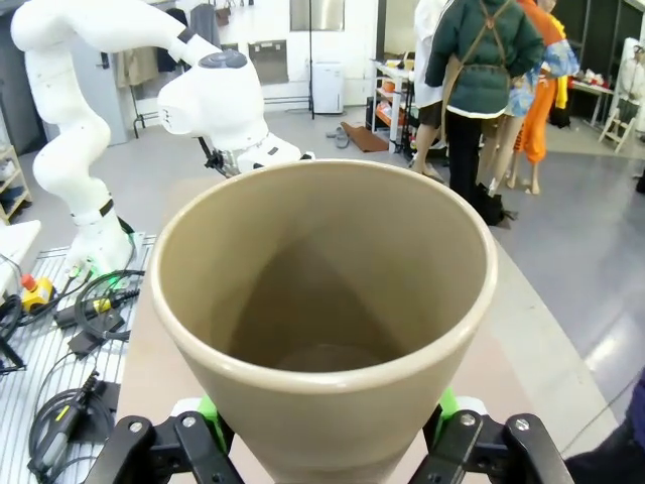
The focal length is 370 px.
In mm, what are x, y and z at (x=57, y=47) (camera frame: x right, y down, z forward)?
(-525, -410, 502)

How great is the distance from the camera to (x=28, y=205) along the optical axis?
2552 millimetres

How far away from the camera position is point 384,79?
3.004 metres

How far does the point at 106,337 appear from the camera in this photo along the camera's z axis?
676mm

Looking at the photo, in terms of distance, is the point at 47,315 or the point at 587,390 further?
the point at 587,390

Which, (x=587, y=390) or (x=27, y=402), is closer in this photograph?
(x=27, y=402)

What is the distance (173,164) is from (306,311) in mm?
3126

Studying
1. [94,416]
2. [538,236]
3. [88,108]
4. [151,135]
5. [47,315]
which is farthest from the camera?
[151,135]

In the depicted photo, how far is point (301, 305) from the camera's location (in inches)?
6.07

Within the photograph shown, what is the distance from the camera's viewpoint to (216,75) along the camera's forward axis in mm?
435

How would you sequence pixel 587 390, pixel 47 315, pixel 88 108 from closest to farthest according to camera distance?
pixel 88 108 → pixel 47 315 → pixel 587 390

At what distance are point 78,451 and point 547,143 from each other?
4.465 meters

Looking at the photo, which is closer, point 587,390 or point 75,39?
point 587,390

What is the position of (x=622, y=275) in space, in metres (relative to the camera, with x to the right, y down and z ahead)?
(1.970, 0.135, 1.847)

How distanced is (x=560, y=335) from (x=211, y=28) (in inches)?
147.44

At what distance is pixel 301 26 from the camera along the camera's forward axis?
324.0 cm

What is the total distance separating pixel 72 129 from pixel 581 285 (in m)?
2.432

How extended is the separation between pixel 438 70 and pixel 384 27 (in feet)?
7.475

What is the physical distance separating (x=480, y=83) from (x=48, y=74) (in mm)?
1706

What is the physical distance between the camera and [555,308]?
1.691 metres

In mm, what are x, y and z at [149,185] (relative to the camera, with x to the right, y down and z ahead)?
(-1377, -556, 2654)

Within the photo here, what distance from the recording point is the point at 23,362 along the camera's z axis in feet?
1.791

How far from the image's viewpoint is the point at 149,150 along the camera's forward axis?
317.5 centimetres
